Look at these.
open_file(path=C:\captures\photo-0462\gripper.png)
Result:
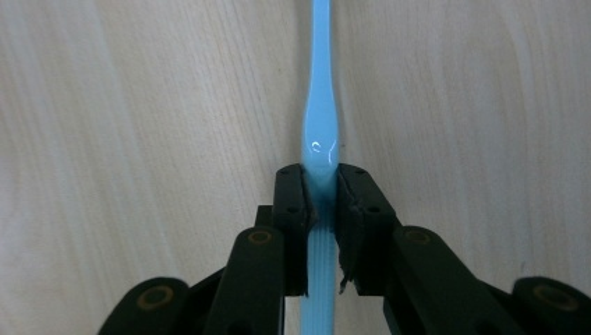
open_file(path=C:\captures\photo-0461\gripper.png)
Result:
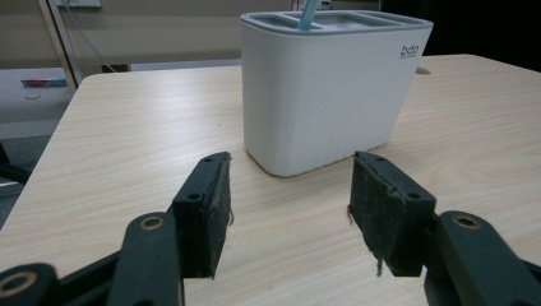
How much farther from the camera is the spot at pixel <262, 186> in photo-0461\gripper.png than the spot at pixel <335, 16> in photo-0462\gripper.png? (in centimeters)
10.9 centimetres
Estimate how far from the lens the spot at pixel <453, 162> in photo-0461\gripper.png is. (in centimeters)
25.5 centimetres
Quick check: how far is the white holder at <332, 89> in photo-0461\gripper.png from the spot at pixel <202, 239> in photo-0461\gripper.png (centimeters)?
14.8 centimetres
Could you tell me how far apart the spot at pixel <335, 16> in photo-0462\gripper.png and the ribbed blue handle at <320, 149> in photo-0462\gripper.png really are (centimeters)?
5.1 centimetres
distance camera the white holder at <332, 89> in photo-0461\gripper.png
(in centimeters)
19.0 centimetres
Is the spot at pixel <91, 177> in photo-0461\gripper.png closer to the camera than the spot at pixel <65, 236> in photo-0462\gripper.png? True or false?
false
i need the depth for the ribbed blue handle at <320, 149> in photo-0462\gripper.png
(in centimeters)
9.1 centimetres
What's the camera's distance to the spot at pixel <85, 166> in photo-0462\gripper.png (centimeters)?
11.6 centimetres
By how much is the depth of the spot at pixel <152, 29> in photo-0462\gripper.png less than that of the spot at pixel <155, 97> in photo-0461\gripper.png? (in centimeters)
23.1 centimetres
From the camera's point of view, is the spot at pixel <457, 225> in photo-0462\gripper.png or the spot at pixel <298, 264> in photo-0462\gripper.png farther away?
the spot at pixel <457, 225> in photo-0462\gripper.png
